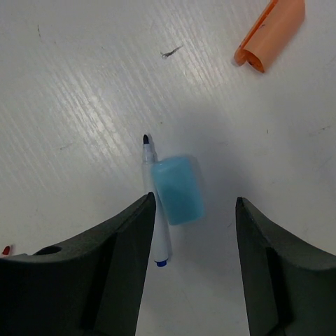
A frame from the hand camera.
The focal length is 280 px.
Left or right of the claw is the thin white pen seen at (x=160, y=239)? Left, I think.
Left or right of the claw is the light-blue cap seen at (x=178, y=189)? left
